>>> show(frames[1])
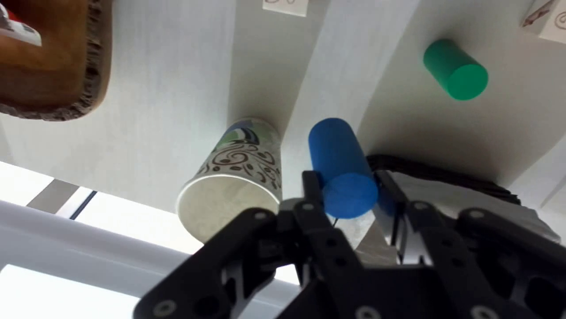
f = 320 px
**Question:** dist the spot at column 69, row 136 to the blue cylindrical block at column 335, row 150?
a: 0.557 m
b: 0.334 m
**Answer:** b: 0.334 m

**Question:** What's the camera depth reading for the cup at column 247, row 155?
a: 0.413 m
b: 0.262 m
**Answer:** b: 0.262 m

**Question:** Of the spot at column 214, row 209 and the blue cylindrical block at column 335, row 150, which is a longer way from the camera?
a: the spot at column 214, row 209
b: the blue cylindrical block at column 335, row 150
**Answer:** a: the spot at column 214, row 209

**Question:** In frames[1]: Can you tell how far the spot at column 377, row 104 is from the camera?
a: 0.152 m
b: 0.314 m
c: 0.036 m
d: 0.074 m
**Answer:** b: 0.314 m

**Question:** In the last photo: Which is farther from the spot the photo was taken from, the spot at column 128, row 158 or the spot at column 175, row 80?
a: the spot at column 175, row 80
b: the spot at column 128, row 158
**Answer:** b: the spot at column 128, row 158

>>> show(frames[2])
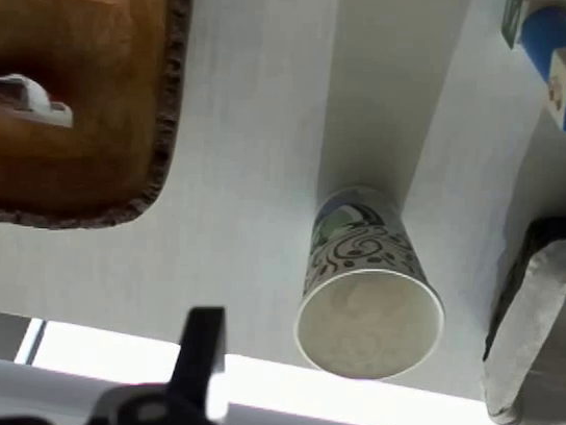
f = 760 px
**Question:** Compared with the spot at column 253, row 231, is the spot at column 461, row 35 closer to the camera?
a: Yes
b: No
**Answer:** a: Yes

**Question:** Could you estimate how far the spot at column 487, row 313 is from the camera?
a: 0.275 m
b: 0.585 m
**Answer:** b: 0.585 m

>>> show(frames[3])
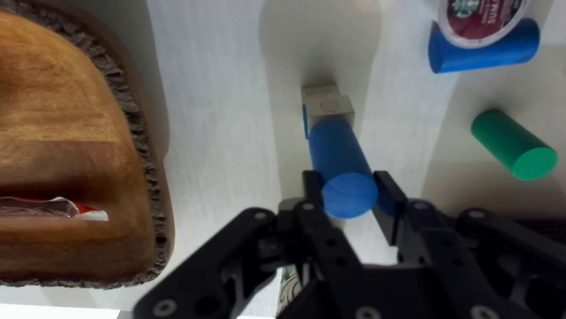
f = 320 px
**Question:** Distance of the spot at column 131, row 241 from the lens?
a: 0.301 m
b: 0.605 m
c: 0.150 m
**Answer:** a: 0.301 m

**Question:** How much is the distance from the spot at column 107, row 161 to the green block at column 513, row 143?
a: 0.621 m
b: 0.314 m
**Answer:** b: 0.314 m

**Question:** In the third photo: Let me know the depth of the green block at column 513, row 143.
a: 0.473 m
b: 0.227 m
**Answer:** b: 0.227 m

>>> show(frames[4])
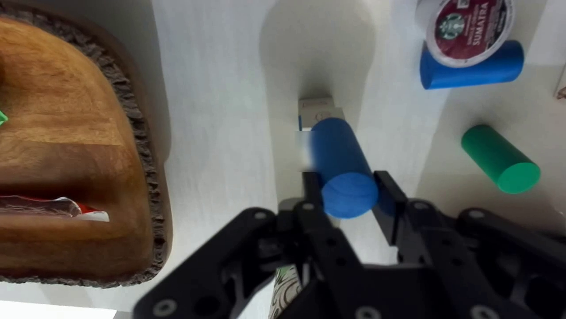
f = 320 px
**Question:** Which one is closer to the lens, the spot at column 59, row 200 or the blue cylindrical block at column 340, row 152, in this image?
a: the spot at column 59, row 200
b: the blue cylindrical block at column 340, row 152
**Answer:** b: the blue cylindrical block at column 340, row 152

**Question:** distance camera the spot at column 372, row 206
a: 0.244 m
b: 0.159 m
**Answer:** b: 0.159 m

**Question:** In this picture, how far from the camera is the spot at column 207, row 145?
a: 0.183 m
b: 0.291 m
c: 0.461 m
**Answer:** b: 0.291 m

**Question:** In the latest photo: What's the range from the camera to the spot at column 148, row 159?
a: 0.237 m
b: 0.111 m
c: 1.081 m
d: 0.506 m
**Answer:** a: 0.237 m

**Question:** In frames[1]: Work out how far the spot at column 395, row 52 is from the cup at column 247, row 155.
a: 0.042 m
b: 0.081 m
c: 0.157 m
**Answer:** c: 0.157 m

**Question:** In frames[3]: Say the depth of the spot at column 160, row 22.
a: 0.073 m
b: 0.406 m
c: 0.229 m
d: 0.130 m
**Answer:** c: 0.229 m

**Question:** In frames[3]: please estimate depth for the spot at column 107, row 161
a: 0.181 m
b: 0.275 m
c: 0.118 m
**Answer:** b: 0.275 m

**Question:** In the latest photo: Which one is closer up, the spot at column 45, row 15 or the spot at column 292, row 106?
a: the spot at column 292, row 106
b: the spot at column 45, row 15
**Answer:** b: the spot at column 45, row 15

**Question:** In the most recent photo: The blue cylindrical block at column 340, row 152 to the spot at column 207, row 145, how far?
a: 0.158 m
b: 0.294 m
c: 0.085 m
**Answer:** a: 0.158 m

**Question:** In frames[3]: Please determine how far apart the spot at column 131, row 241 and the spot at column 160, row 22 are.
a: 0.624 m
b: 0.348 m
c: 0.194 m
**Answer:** c: 0.194 m

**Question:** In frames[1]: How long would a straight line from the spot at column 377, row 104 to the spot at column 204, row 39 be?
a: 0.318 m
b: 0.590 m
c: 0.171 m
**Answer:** c: 0.171 m

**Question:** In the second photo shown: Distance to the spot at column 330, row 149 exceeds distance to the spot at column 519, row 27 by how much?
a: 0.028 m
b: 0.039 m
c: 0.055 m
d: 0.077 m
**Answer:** d: 0.077 m

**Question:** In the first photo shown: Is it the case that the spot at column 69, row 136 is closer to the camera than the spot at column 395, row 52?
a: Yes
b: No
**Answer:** b: No

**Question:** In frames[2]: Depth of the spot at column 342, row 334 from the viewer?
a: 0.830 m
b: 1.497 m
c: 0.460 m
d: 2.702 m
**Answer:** c: 0.460 m

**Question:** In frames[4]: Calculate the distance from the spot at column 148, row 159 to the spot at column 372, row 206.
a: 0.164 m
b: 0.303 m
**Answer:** a: 0.164 m

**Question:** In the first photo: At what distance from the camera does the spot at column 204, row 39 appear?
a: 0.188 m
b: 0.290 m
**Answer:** b: 0.290 m

